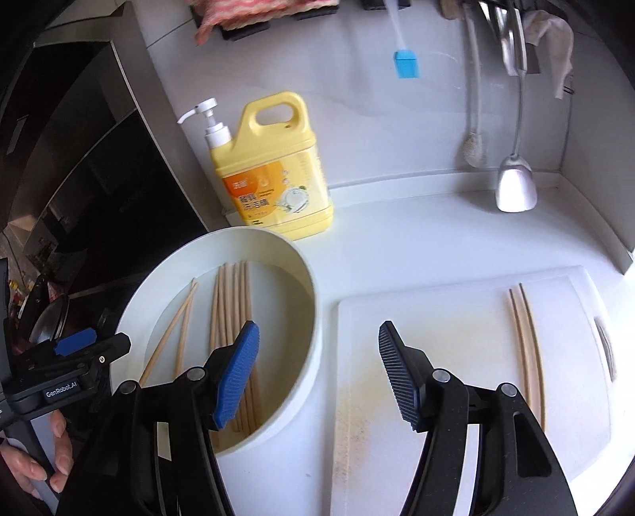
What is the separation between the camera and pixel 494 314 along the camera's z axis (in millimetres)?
216

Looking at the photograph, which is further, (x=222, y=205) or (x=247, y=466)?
(x=222, y=205)

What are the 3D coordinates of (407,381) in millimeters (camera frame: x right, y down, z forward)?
(31, 39, 75)

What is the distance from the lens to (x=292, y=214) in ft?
1.122

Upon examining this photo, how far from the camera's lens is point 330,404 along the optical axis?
0.212m

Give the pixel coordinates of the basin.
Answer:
(306, 278)

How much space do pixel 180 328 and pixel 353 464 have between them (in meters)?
0.273

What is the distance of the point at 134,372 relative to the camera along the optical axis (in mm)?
240

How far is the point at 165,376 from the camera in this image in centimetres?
24.6

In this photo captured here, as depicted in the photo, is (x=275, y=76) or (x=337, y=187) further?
(x=337, y=187)

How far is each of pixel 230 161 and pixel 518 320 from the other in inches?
15.35

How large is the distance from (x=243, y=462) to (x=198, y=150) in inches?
17.59

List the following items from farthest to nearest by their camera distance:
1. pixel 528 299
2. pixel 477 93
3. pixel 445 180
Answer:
pixel 445 180 > pixel 477 93 > pixel 528 299

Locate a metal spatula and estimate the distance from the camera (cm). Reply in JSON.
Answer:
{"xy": [514, 183], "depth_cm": 28.0}

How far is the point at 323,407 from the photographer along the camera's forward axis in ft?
0.699

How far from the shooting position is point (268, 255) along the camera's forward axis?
0.318 m

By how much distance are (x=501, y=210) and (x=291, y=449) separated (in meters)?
0.459

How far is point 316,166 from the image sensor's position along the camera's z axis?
11.85 inches

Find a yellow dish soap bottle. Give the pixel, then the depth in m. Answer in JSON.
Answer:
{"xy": [274, 175], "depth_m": 0.293}

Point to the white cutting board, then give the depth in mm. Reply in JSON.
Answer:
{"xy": [449, 318], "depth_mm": 231}

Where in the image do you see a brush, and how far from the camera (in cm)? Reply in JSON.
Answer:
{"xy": [472, 147], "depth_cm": 31.1}

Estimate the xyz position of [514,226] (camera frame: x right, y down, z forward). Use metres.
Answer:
(0.317, -0.071, 0.297)
